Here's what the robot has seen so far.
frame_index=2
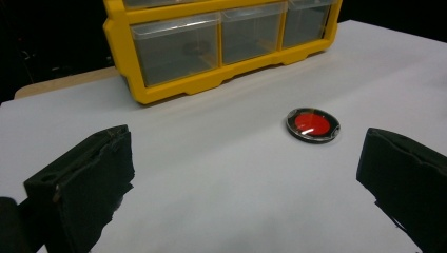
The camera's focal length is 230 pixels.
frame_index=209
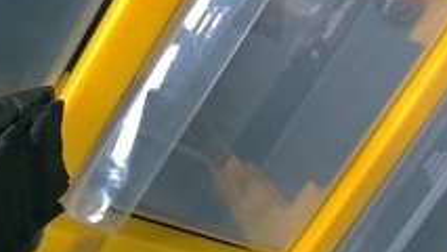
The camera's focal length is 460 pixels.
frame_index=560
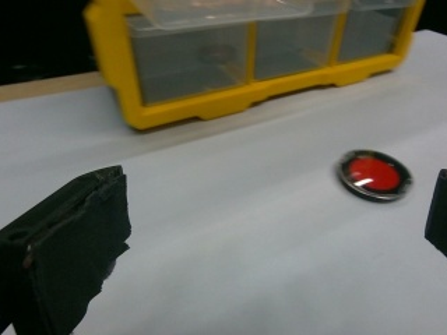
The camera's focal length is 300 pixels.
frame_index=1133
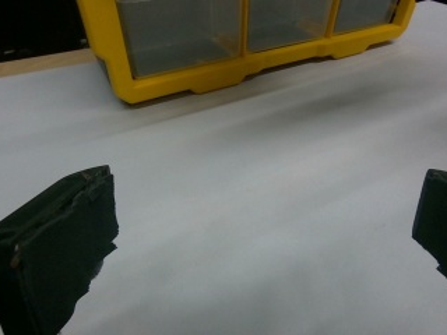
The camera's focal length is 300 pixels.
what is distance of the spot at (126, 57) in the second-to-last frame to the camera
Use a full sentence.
Along the camera's viewing axis, the spot at (126, 57) in the second-to-last frame is 9.9in out.
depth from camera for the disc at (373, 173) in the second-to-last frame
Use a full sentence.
The z-distance from the camera to the disc at (373, 173) in the second-to-last frame is 9.8in.
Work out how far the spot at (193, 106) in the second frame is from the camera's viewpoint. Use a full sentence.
The z-distance from the camera to the spot at (193, 106) in the second frame is 4.3in.
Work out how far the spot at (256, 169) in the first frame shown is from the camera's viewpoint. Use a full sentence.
The spot at (256, 169) in the first frame shown appears at a camera distance of 9.1in.
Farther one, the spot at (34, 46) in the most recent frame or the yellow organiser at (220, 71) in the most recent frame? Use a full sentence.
Of the spot at (34, 46) in the most recent frame and the yellow organiser at (220, 71) in the most recent frame, the one sitting further away is the spot at (34, 46) in the most recent frame.
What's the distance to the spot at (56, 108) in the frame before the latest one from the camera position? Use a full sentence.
The spot at (56, 108) in the frame before the latest one has a depth from the camera of 13.5in.
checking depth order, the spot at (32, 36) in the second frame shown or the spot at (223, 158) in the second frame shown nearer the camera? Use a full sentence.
The spot at (32, 36) in the second frame shown and the spot at (223, 158) in the second frame shown differ in depth, and the closer of them is the spot at (32, 36) in the second frame shown.
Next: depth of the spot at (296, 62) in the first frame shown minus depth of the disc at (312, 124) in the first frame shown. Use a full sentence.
Relative to the camera, the spot at (296, 62) in the first frame shown is deeper than the disc at (312, 124) in the first frame shown by 6.1in.
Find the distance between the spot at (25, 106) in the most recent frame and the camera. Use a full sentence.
The image puts the spot at (25, 106) in the most recent frame at a depth of 11.6in.
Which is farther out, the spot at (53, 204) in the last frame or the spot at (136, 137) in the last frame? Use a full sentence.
For the spot at (53, 204) in the last frame versus the spot at (136, 137) in the last frame, the deeper object is the spot at (136, 137) in the last frame.
